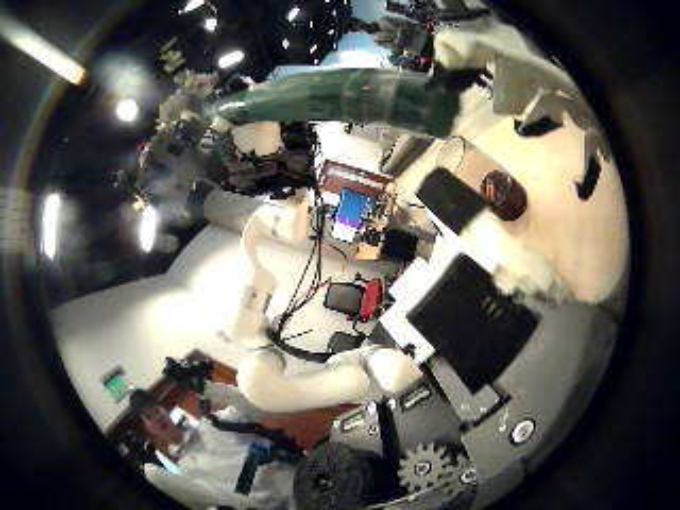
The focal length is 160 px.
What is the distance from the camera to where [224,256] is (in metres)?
2.120

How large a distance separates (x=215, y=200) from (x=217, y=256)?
0.999 m

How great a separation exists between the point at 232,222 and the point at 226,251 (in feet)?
1.749

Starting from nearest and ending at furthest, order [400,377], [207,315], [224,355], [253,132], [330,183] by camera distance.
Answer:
[253,132]
[400,377]
[224,355]
[207,315]
[330,183]

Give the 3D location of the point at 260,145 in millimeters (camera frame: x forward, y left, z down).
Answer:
(129, 73, -103)

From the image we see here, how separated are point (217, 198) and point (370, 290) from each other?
2833 mm

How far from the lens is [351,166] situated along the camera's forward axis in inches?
147.81

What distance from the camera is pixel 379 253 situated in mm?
1325

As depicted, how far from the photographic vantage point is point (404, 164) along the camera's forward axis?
307.5 centimetres

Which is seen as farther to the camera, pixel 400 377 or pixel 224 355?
pixel 224 355

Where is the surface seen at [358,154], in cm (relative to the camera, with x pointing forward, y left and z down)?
(369.8, -57.9, -248.7)

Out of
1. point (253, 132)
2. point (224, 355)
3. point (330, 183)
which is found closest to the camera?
point (253, 132)

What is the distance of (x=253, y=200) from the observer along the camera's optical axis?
2.343 m

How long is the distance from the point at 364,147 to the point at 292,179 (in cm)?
434.1

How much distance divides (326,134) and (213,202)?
10.124ft

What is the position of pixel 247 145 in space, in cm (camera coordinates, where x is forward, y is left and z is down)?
(12.5, 8.4, -10.2)

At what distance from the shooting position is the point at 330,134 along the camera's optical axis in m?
3.530

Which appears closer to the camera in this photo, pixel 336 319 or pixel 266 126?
pixel 266 126

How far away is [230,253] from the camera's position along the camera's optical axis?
218.1cm

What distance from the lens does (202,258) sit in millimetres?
1967

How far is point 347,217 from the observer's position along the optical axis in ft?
6.641

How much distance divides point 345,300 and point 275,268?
1087mm

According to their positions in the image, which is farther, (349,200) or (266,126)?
(349,200)
